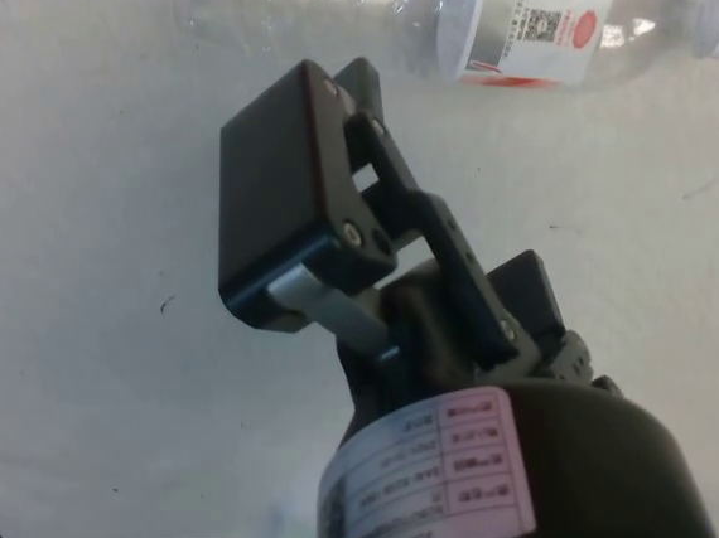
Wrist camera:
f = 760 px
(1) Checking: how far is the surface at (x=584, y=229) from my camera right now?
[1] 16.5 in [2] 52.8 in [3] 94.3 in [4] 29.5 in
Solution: [1]
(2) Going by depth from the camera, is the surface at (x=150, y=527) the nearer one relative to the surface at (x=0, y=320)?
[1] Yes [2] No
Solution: [2]
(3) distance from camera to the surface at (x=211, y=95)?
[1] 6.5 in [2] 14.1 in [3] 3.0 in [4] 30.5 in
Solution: [2]
